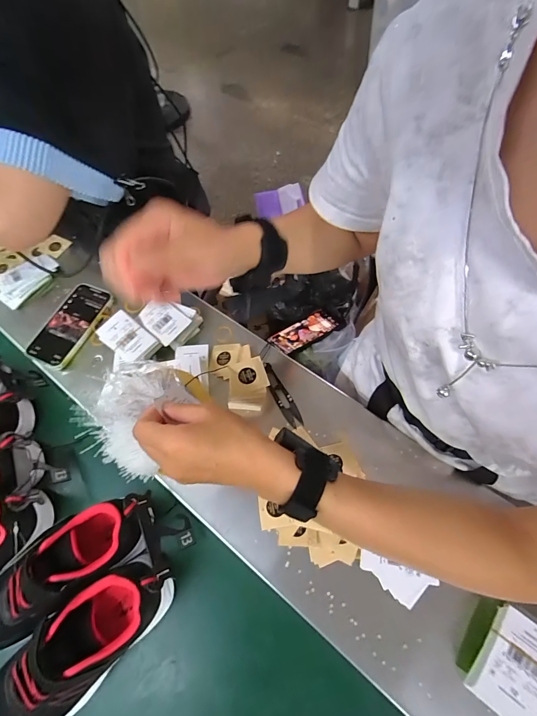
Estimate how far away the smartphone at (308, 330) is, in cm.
67.3
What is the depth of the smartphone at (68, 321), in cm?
53.7
